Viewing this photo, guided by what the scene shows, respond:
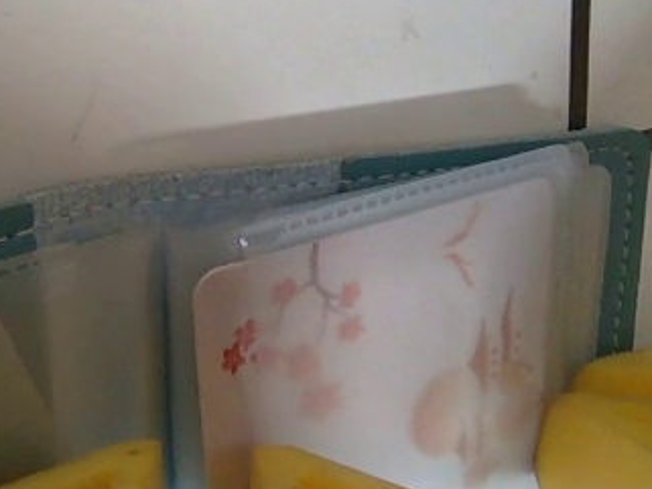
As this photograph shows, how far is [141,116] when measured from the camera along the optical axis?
0.295 feet

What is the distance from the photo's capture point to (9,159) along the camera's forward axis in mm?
83

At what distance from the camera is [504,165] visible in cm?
11.5

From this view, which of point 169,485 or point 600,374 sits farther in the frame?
point 600,374

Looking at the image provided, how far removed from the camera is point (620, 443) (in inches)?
4.33

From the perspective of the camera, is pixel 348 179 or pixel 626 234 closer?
pixel 348 179

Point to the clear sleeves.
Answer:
[98, 347]

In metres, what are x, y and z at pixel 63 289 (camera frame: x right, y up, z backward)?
(-0.028, -0.005, -0.083)

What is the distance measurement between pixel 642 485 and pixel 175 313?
0.199 feet

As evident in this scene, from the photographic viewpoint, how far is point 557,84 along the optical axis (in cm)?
12.5

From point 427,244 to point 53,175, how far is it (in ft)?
0.154

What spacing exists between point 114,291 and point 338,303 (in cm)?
2.7

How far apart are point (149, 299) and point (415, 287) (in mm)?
35

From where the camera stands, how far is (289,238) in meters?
0.092

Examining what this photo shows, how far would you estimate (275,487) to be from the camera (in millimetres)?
79

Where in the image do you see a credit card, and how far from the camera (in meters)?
(401, 347), 0.106 meters

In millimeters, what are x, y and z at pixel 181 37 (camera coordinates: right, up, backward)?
(-16, 24, -90)

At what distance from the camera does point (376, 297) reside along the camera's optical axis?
10.2 centimetres
